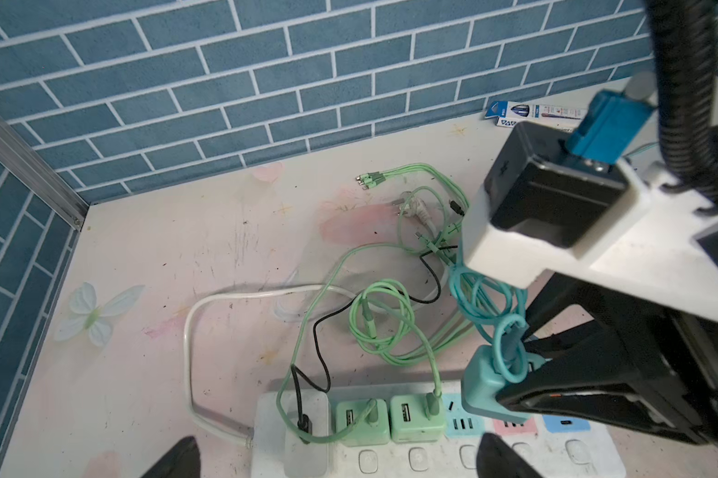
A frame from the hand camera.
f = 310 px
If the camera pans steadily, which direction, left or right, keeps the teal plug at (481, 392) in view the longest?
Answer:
Right
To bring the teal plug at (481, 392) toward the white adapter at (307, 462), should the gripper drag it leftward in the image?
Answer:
Yes
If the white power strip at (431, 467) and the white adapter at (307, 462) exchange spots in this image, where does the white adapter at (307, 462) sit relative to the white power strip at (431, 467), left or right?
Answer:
Right
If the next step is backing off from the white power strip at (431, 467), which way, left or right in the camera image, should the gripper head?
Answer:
Left
